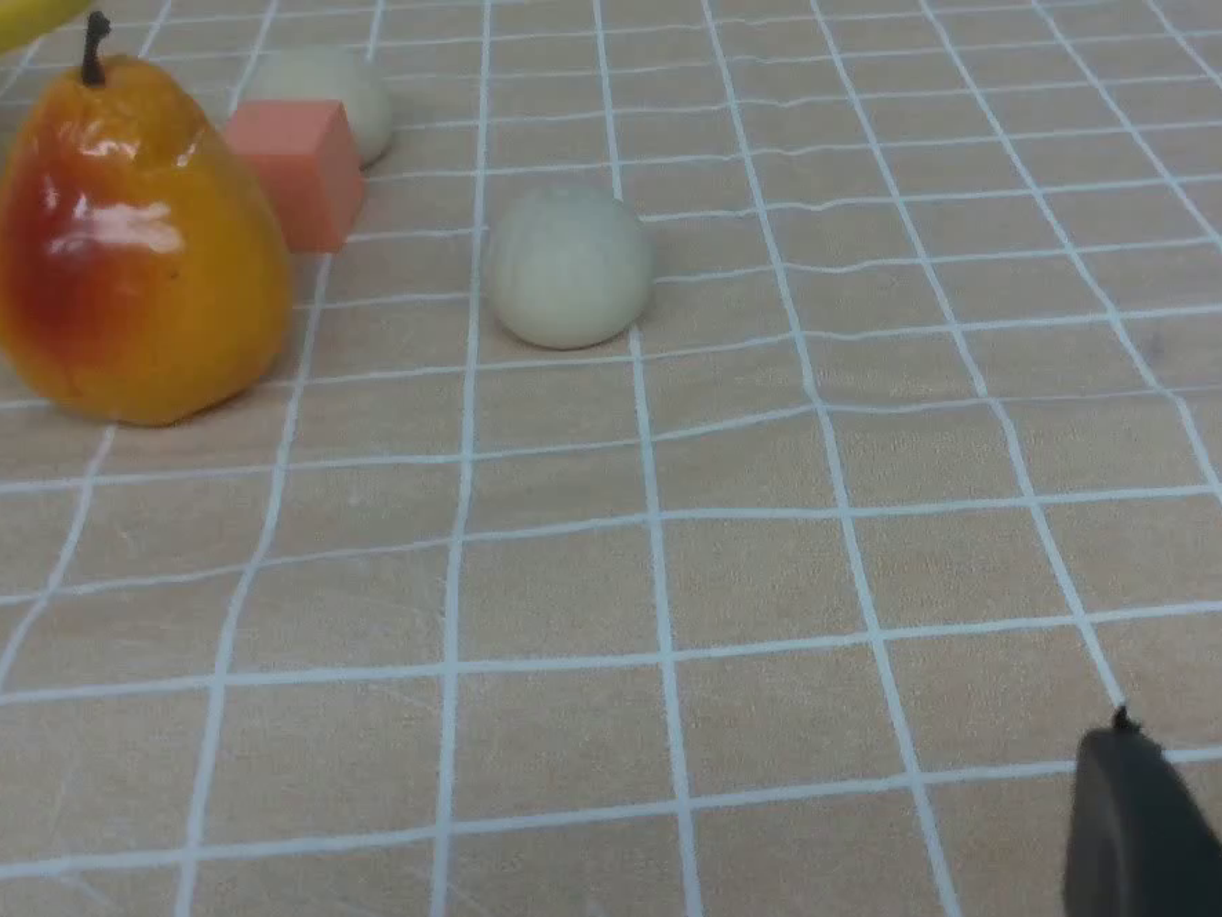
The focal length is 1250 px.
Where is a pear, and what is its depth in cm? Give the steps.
Location: (127, 247)
Endpoints: (18, 375), (227, 140)
Span in pixels = √((227 − 18)² + (375 − 140)²) = 314 px
Actual span ≈ 8.2 cm
Depth = focal length × actual span ÷ span in pixels = 1250 × 8.2 ÷ 314 = 32.6 cm
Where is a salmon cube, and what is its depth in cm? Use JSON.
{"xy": [297, 170], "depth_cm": 39.2}
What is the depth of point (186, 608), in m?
0.29
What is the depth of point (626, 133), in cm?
47.3
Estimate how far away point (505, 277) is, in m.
0.36
